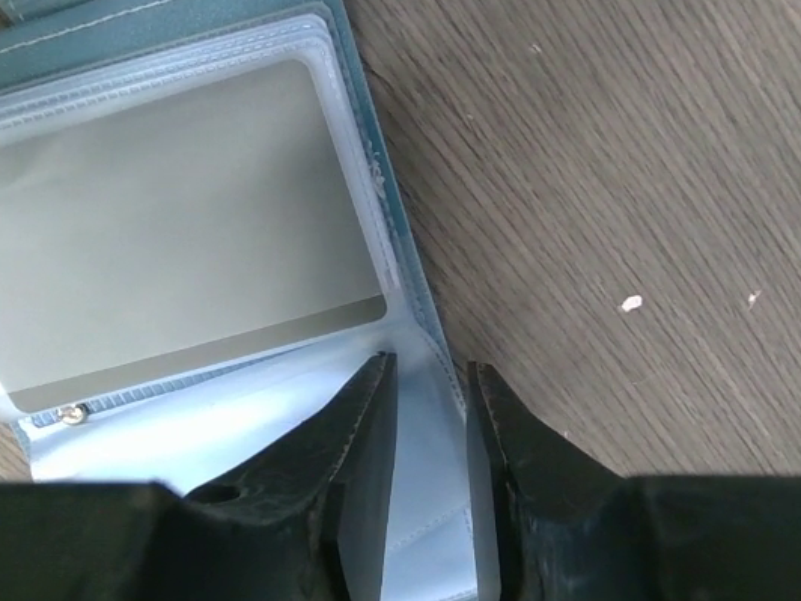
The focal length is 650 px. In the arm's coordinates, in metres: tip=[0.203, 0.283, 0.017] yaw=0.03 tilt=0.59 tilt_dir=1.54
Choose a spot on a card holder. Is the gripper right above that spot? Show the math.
Card holder: pixel (157, 259)
Spot straight below the gripper: (425, 372)
Gap right in the image ≈ -0.056 m
Gap up in the image ≈ 0.029 m
Image right, in the arm's axes = (cos(yaw), sin(yaw)) = (cos(0.03), sin(0.03)) = (1.000, 0.030)
Image up, in the arm's axes = (-sin(yaw), cos(yaw)) = (-0.030, 1.000)
Move = gap right × image right + gap up × image up = -0.056 × (1.000, 0.030) + 0.029 × (-0.030, 1.000) = (-0.057, 0.027) m
New position = tip + move = (0.203, 0.283) + (-0.057, 0.027) = (0.146, 0.310) m
Distance to move = √((-0.057)² + 0.027²) = 0.063 m
Lined up (within 0.02 m)? 0.063 ≥ 0.02, so no
